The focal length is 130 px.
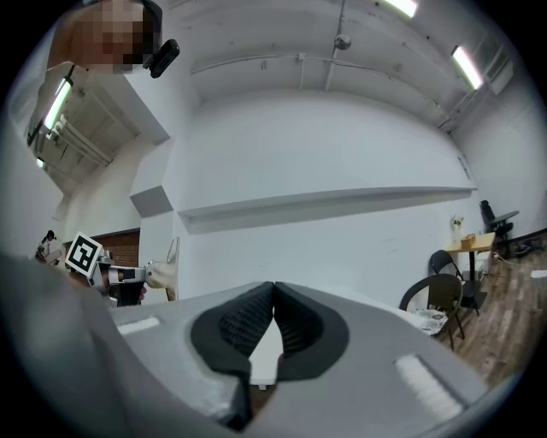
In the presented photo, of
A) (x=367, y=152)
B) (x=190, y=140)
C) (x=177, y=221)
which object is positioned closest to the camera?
(x=177, y=221)

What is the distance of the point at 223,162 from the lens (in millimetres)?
944

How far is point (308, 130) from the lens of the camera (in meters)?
1.02

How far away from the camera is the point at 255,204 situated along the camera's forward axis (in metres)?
0.92

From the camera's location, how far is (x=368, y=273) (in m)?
0.83

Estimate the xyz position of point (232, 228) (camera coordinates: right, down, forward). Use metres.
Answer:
(-0.323, 0.085, 0.960)

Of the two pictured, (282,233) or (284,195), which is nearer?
(284,195)

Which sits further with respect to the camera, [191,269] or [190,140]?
[190,140]

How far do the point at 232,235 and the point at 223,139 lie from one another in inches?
33.79

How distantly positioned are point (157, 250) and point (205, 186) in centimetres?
60.3

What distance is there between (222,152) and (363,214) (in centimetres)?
129.5

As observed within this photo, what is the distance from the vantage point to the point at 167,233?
30.25 inches

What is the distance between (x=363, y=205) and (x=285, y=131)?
3.097ft

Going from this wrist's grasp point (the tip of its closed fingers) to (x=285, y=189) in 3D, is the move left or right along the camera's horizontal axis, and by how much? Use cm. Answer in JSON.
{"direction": "right", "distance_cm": 7.4}

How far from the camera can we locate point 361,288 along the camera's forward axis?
80.3cm

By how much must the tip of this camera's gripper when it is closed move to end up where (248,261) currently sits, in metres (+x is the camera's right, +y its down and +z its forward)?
(-0.186, 0.261, 0.786)

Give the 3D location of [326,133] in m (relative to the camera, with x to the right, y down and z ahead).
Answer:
(0.467, -0.778, 1.015)

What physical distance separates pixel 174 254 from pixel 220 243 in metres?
0.72

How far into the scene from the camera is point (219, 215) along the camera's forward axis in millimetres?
992

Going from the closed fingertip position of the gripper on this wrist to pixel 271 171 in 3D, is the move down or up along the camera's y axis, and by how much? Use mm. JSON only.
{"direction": "up", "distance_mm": 388}

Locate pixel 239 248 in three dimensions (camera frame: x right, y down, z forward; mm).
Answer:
(-261, 227, 919)

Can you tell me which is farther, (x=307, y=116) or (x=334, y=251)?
(x=307, y=116)

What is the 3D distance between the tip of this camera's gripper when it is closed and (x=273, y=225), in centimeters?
85.2

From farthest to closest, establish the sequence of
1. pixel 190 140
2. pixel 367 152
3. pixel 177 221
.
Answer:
pixel 190 140
pixel 367 152
pixel 177 221

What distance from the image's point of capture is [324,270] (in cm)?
85.7

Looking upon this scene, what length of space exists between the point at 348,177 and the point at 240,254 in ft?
3.24

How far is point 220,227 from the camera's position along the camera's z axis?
3.163ft
